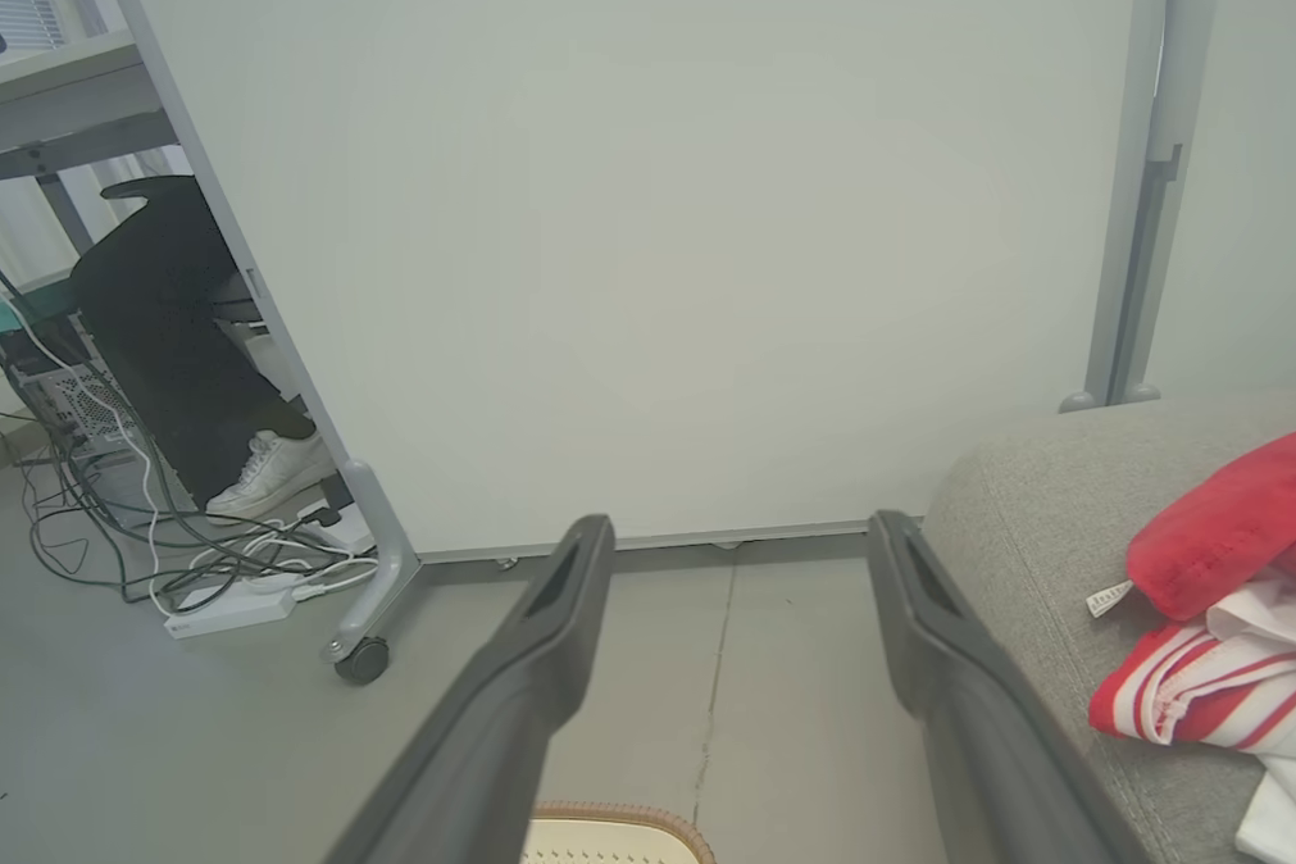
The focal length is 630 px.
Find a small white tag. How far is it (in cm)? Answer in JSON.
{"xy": [1100, 600], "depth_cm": 31.8}
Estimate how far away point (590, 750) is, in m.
0.71
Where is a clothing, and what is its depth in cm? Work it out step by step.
Location: (149, 276)
Opposite edges: (125, 221), (242, 465)
Size in the image = √((242 − 125)² + (465 − 221)²) = 271 px
Actual size ≈ 51.0 cm
Distance = focal length × actual size / size in the image = 630 × 51.0 / 271 = 118.6 cm
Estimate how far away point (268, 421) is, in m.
1.35
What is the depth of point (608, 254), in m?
0.71
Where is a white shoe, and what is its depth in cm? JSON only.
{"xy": [286, 465], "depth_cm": 137.2}
